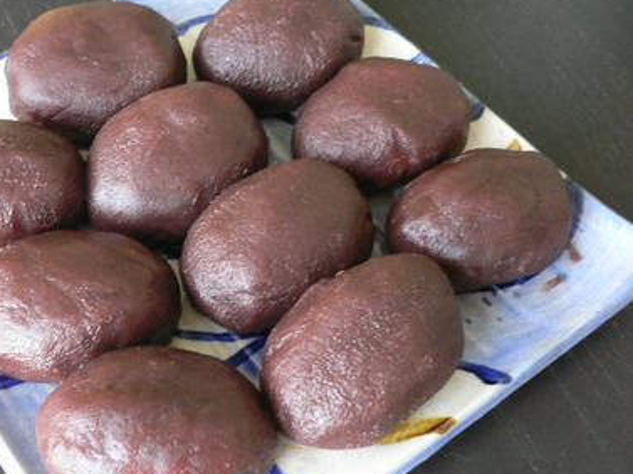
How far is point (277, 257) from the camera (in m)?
0.254
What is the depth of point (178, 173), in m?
0.268
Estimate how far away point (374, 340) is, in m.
0.235
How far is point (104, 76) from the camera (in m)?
0.290
